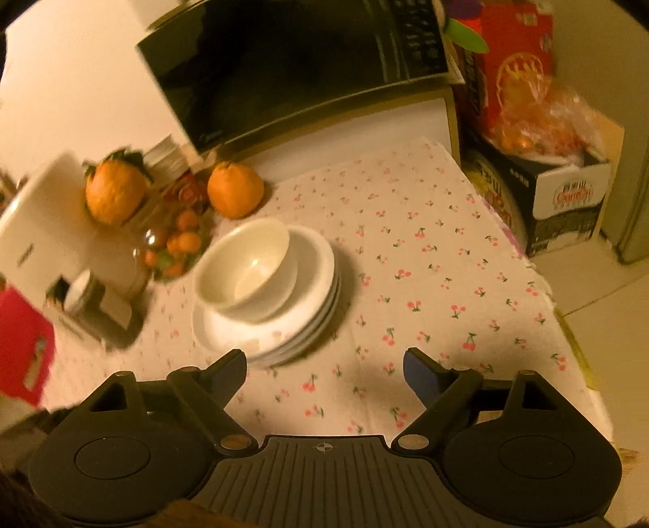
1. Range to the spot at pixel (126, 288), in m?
0.432
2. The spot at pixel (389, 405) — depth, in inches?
9.4
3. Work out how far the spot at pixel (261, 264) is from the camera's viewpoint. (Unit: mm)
345
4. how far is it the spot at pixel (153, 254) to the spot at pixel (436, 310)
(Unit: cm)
43.8
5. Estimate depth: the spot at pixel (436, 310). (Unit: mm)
280
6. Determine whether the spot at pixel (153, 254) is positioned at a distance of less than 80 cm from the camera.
Yes
